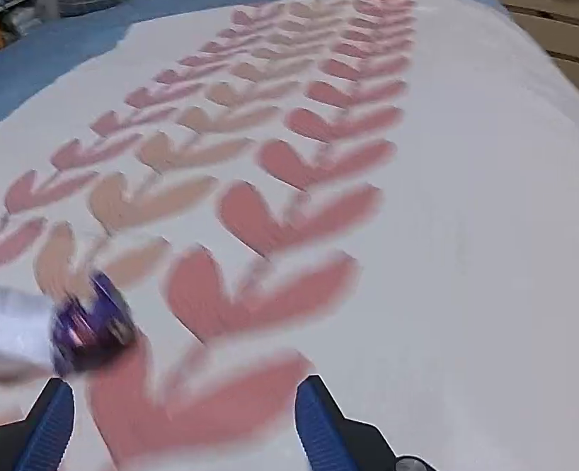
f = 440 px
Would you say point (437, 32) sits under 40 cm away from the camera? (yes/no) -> No.
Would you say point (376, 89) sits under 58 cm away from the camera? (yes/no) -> Yes.
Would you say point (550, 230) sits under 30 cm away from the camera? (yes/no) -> Yes.
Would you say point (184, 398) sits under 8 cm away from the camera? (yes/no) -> No.
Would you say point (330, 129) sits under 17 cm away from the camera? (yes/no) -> No.
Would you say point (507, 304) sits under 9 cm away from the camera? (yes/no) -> No.
